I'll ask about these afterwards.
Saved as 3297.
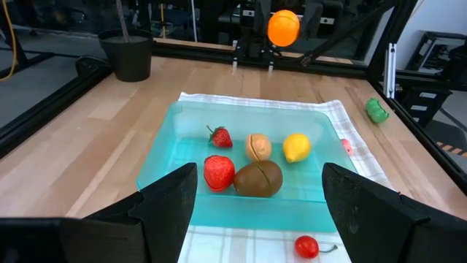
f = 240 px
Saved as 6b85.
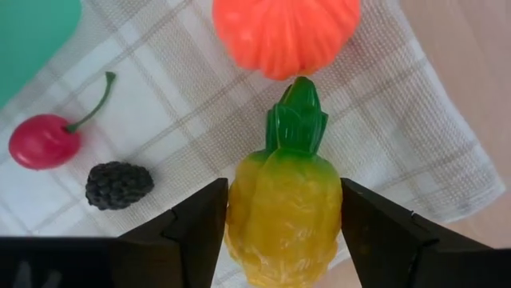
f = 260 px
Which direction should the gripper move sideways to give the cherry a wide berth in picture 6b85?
right
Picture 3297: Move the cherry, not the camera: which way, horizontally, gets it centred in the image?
left
